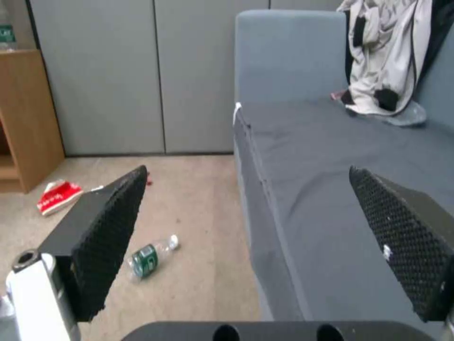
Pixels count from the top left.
Query: Along its longest axis, how long is the green-labelled bottle?
a: 16.8 centimetres b: 11.4 centimetres c: 24.9 centimetres d: 7.7 centimetres
Result: a: 16.8 centimetres
Query: Report the depth value at the green-labelled bottle.
a: 35.6 centimetres b: 69.3 centimetres
Result: b: 69.3 centimetres
